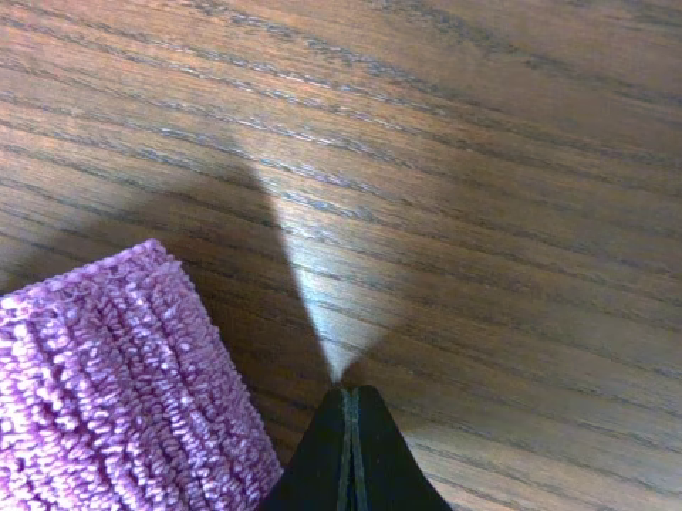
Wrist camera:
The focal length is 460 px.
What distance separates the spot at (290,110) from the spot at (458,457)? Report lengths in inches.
The distance is about 3.2 inches.
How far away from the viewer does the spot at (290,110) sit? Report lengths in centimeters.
That's 8.8 centimeters.
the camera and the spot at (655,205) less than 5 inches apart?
yes
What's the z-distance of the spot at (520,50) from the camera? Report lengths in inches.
Maybe 3.1 inches.
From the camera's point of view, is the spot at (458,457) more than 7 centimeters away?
yes
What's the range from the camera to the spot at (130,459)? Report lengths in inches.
Roughly 2.9 inches.
